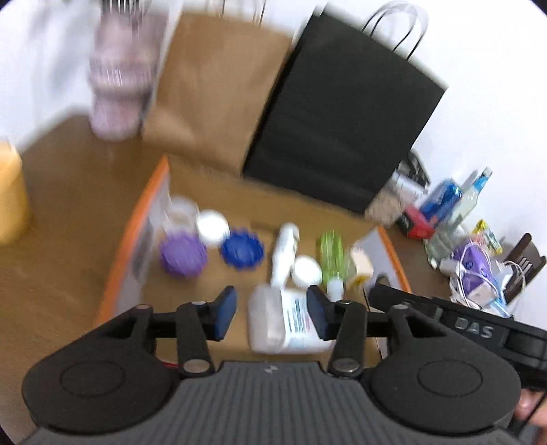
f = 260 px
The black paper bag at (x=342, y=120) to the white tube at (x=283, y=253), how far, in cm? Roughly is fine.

Around 24 cm, point to point.

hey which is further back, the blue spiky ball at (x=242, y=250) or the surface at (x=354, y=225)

The surface at (x=354, y=225), I'd say.

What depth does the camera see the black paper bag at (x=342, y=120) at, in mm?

Depth: 378 mm.

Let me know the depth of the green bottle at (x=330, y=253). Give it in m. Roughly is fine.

About 0.36 m.

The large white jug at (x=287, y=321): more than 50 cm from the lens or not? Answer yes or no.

No

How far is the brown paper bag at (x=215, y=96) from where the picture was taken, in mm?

About 383 mm.

